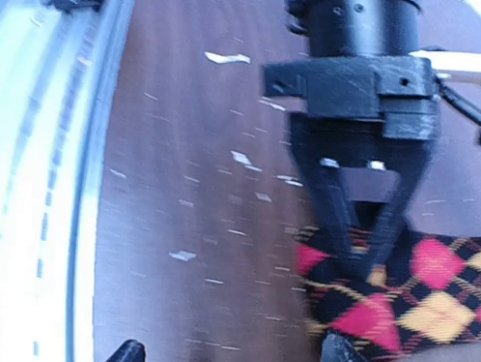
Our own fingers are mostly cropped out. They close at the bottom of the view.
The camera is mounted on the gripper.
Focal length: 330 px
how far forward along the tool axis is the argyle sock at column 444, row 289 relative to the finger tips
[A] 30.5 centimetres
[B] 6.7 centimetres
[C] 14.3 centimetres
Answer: [B] 6.7 centimetres
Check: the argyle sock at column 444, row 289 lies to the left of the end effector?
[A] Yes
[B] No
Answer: [B] No
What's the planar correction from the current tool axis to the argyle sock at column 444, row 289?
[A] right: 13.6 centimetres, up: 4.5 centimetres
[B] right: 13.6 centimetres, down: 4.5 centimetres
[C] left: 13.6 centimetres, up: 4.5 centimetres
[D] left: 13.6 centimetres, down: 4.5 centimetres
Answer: [B] right: 13.6 centimetres, down: 4.5 centimetres
